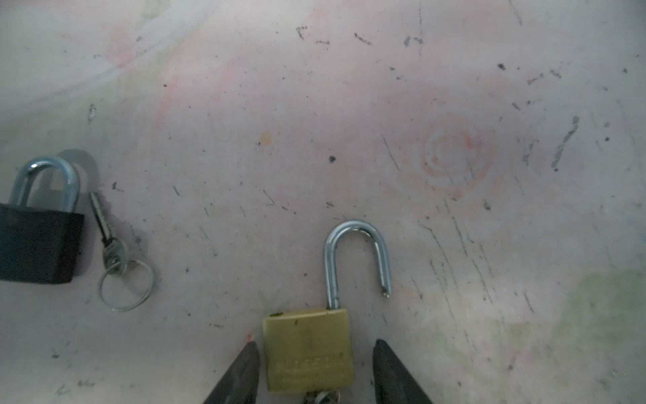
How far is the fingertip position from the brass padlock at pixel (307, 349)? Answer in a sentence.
The straight-line distance between the gripper tips and the brass padlock at pixel (307, 349) is 5 millimetres.

